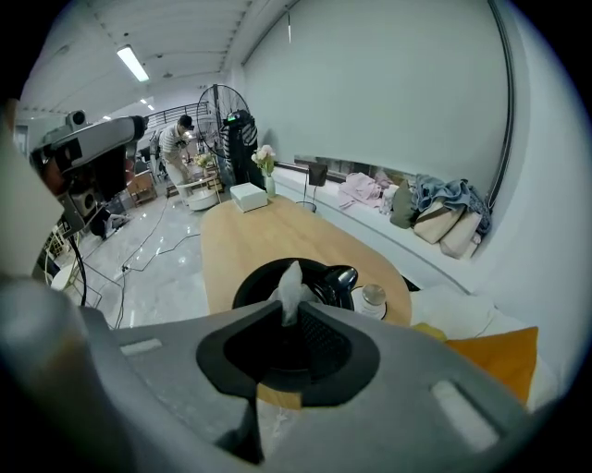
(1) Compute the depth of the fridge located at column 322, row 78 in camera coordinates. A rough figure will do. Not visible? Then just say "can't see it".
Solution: can't see it
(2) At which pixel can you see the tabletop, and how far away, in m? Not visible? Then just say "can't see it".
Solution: column 250, row 232, 0.51 m
